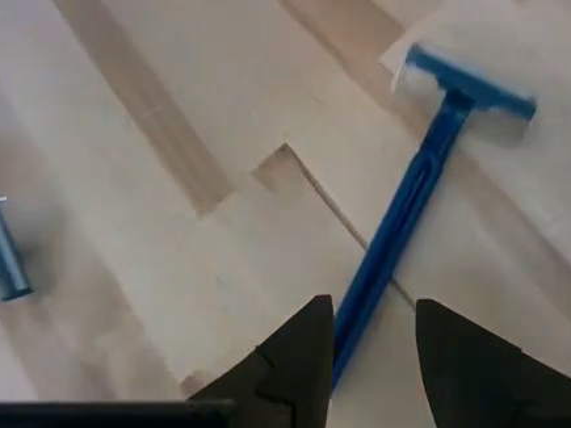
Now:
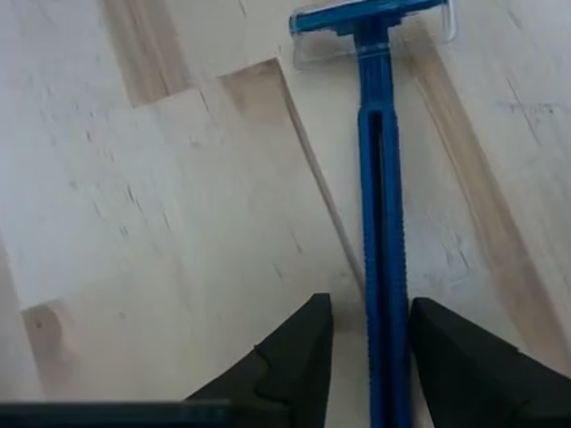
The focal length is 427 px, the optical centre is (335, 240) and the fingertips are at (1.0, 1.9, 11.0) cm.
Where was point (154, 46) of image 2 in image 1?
[201, 170]
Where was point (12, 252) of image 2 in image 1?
[159, 344]
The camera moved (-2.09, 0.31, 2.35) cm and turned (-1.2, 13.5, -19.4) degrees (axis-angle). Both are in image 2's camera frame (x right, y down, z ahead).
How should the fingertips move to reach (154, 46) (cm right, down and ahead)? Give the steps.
Match in image 1: (201, 170)
Lens distortion: small
Corrected for the turn = (201, 170) rotated by (1.2, -13.5, 19.4) degrees = (118, 90)
Shift in y = 90 - 46 = 44 px
Pixels from centre = 90 - 240 = -150 px
Depth = (focal length * move down - pixels from centre * move ahead) / shift = (427 * 0.31 - (-150) * 2.35) / 44 = (132.37 - (-352.5)) / 44 = 484.87 / 44 = 11.0 cm
Right of the camera = (x - centre x) * depth / focal length = (154 - 335) * 11.0 / 427 = -4.7 cm
Down from the camera = (y - centre y) * depth / focal length = (46 - 240) * 11.0 / 427 = -5.0 cm
From the fingertips = (right, down, depth) - fingertips = (-4.7, -5.0, 11.0) - (1.0, 1.9, 11.0) = (-5.7, -6.9, 0.0) cm
Between the fingers? no
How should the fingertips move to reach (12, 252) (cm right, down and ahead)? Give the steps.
Match in image 1: (159, 344)
Lens distortion: small, but there's too little parallax to triangulate reliably
Depth ≈ 10.3 cm
Right of the camera = (x - centre x) * depth / focal length = (12 - 335) * 10.3 / 427 = -7.8 cm
Down from the camera = (y - centre y) * depth / focal length = (252 - 240) * 10.3 / 427 = 0.3 cm
From the fingertips = (right, down, depth) - fingertips = (-7.8, 0.3, 10.3) - (1.0, 1.9, 11.0) = (-8.8, -1.6, -0.7) cm
Between the fingers? no
